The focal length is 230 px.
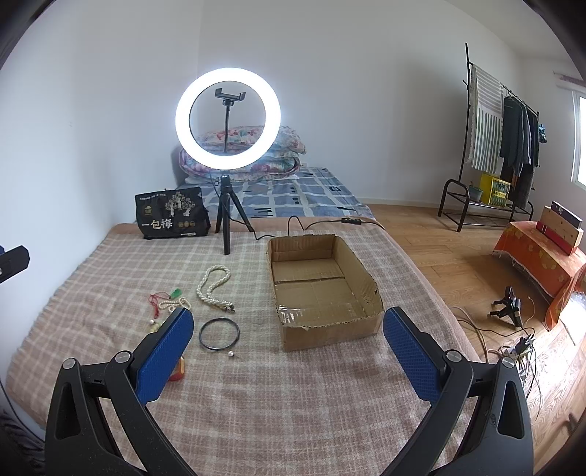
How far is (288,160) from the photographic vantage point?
1.240 meters

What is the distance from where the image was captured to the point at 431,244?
50.42 inches

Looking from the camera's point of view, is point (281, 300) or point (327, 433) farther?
point (281, 300)

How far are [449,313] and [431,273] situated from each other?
2.504 feet

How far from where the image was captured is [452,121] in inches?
57.53

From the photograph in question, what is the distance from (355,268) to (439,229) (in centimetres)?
148.7

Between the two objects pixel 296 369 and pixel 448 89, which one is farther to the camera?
pixel 448 89

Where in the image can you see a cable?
(311, 222)

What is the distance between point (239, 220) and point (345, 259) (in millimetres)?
401

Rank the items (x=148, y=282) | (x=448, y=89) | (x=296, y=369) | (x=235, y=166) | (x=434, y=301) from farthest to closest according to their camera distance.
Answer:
(x=448, y=89), (x=235, y=166), (x=148, y=282), (x=434, y=301), (x=296, y=369)

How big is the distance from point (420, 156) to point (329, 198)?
4.310 ft

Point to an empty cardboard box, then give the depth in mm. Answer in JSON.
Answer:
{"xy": [322, 289], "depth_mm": 439}

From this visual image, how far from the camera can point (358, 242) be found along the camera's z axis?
0.613m

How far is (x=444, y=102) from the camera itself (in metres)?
1.384

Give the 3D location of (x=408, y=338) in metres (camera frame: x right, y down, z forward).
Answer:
(0.049, 0.039, 0.077)

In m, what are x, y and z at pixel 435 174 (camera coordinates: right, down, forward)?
(1.397, -0.656, 1.741)

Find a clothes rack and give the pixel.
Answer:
(502, 147)

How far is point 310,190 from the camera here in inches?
43.20

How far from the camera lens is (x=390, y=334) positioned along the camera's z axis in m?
0.094

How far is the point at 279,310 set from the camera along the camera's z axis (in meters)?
0.390
